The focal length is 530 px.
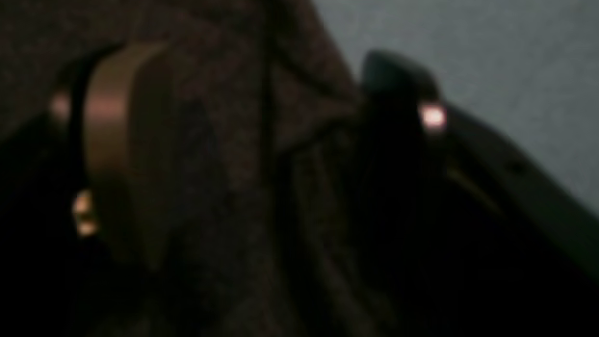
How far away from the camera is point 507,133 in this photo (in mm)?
119

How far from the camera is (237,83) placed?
0.387 feet

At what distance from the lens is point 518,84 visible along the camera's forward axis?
0.388 ft

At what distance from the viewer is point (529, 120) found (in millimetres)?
118

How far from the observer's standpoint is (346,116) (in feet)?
0.367

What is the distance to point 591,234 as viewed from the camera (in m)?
0.067

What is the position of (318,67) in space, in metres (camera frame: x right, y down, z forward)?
(0.004, -0.022, 0.114)

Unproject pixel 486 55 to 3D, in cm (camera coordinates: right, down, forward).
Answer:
(4.2, -2.6, 12.0)

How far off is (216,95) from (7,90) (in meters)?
0.058

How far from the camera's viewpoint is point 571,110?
116 mm

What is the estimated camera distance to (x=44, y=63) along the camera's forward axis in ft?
0.423

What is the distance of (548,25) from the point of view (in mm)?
117

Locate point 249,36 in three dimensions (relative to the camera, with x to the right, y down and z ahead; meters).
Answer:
(-0.011, -0.030, 0.118)

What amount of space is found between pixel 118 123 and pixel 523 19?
0.297 ft
